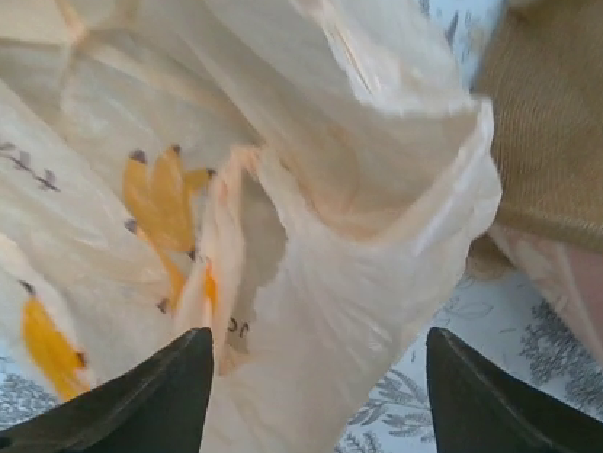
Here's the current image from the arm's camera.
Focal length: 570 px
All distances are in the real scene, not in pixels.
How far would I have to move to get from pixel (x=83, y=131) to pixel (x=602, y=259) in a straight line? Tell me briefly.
About 0.249 m apart.
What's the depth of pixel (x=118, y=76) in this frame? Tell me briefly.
The depth is 0.304 m.
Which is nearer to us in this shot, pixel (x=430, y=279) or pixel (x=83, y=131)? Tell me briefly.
Pixel (x=430, y=279), I think.
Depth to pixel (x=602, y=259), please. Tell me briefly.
I'd estimate 0.193 m.
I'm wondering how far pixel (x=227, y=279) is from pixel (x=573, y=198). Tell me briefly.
About 0.148 m.
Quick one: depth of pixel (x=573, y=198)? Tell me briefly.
Close to 0.231 m.
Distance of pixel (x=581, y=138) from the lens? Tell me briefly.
Pixel (x=581, y=138) sits about 0.254 m away.
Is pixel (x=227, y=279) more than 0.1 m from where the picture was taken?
yep
